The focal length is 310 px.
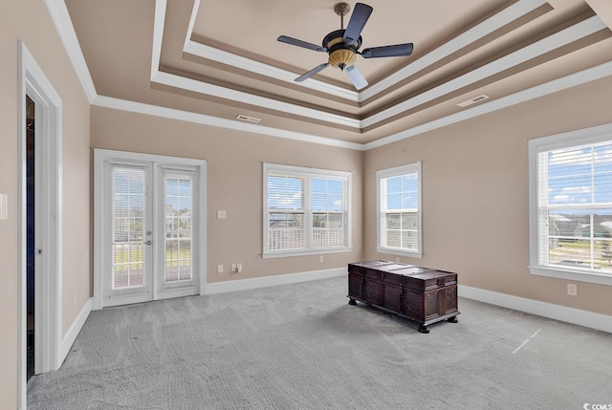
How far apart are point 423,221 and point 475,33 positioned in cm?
291

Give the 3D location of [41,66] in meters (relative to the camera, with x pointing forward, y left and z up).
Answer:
(2.15, 1.84, 0.96)

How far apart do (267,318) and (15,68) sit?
3.19 meters

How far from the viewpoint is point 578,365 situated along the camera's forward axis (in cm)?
257

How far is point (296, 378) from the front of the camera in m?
2.42

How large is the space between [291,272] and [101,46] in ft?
13.8

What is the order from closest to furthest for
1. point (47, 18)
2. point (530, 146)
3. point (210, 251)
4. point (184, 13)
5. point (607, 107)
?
1. point (47, 18)
2. point (184, 13)
3. point (607, 107)
4. point (530, 146)
5. point (210, 251)

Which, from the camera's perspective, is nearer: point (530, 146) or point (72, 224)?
point (72, 224)

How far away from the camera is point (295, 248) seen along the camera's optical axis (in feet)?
19.1

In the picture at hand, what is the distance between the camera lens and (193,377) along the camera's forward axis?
2434 mm

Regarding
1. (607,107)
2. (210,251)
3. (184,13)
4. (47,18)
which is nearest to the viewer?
(47,18)

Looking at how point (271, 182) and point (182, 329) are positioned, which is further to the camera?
point (271, 182)

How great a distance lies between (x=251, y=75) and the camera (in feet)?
13.8

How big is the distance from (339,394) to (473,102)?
4.10m

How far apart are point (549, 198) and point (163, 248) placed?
5.24 m

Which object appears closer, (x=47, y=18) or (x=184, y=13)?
(x=47, y=18)

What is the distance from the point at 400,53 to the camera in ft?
9.96

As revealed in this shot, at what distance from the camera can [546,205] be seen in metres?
3.83

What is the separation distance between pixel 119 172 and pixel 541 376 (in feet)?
17.1

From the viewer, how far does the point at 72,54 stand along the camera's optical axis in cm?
294

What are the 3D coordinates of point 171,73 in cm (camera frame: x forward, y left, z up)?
(396, 172, 169)

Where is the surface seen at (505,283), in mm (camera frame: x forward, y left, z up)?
(4184, -2694, -1059)

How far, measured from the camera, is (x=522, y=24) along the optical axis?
3066 millimetres
